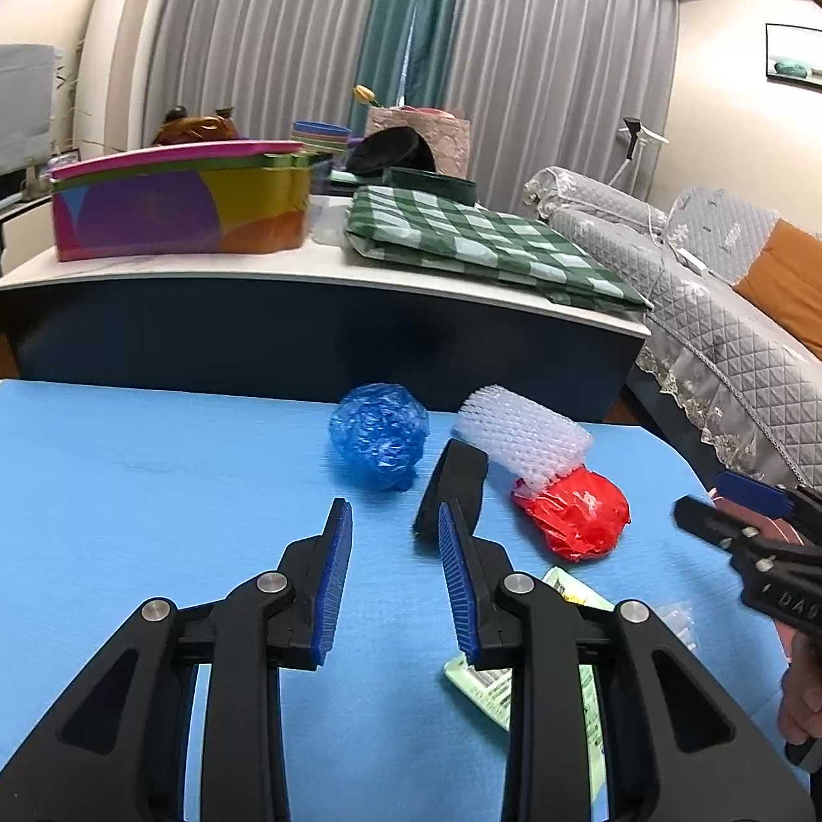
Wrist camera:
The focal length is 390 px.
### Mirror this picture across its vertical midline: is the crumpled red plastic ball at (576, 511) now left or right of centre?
Left.

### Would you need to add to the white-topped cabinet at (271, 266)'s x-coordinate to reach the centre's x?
Yes.

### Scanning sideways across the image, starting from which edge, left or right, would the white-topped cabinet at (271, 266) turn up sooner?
Left.

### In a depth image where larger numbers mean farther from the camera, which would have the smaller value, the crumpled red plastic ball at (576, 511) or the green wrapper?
The green wrapper.

